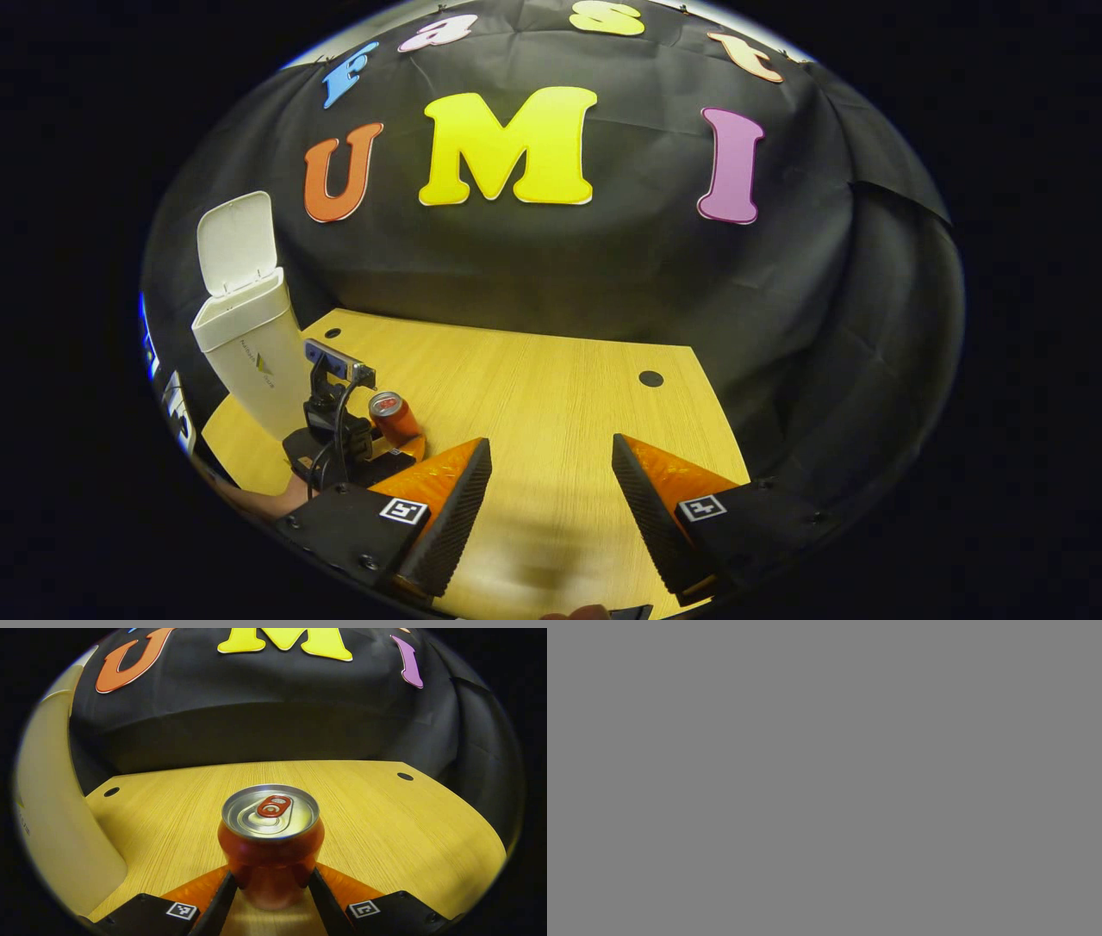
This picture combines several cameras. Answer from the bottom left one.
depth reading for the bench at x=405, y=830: 21 centimeters
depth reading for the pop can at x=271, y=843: 8 centimeters
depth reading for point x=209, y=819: 26 centimeters
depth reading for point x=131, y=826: 23 centimeters
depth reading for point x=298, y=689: 36 centimeters
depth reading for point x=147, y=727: 34 centimeters
